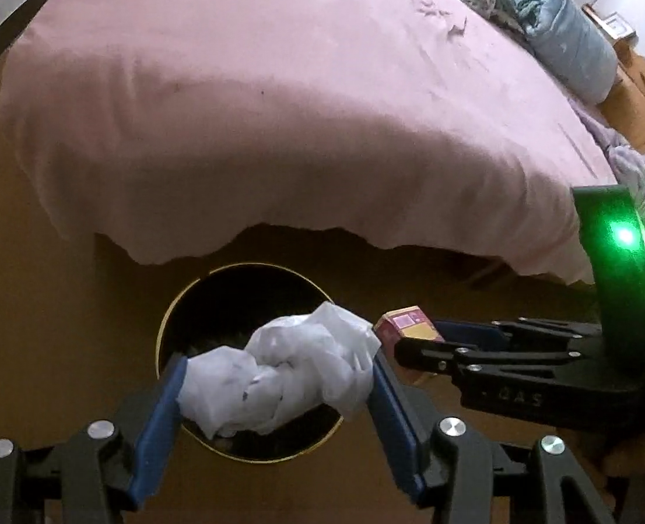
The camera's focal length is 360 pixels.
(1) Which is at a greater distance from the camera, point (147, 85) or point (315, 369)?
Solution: point (147, 85)
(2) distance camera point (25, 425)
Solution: 39.2 centimetres
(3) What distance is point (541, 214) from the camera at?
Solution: 55.1 centimetres
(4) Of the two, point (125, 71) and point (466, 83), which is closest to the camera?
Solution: point (125, 71)
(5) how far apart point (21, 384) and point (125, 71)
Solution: 52.5 centimetres
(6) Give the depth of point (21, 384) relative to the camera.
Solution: 41.6 centimetres
